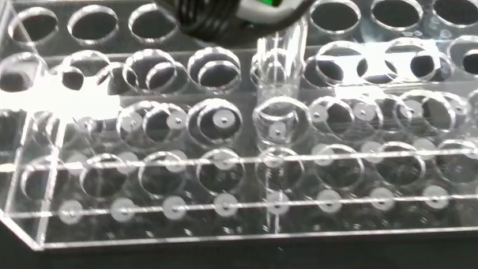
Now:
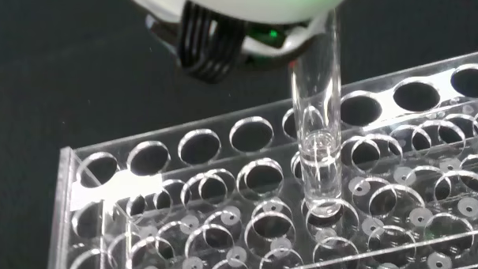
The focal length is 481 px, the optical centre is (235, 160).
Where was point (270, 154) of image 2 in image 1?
[230, 48]
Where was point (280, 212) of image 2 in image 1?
[229, 110]
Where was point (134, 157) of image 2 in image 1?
[78, 19]
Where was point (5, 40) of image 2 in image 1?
out of view
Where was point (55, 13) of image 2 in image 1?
out of view
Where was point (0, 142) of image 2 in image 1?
out of view
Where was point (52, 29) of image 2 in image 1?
out of view
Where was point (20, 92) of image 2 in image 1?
out of view
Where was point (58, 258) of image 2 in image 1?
out of view
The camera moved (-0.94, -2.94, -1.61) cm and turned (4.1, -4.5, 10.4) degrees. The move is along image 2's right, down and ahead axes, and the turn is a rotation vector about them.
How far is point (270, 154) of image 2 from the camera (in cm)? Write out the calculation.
Match in image 1: (230, 48)
Lens distortion: small
Corrected for the turn = (230, 48) rotated by (-4.1, 4.5, -10.4) degrees = (251, 83)
Parallax in y = 83 - 154 = -71 px
Pixels from centre = 83 - 160 = -77 px
Depth = (focal length × move down - pixels from centre × move ahead) / parallax = (481 × (-2.94) - (-77) × (-1.61)) / (-71) = (-1414.14 - 123.97) / (-71) = -1538.11 / (-71) = 21.7 cm
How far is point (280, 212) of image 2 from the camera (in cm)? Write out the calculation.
Match in image 1: (229, 110)
Lens distortion: small
Corrected for the turn = (229, 110) rotated by (-4.1, 4.5, -10.4) degrees = (261, 143)
Parallax in y = 143 - 212 = -69 px
Pixels from centre = 143 - 160 = -17 px
Depth = (focal length × move down - pixels from centre × move ahead) / parallax = (481 × (-2.94) - (-17) × (-1.61)) / (-69) = (-1414.14 - 27.37) / (-69) = -1441.51 / (-69) = 20.9 cm
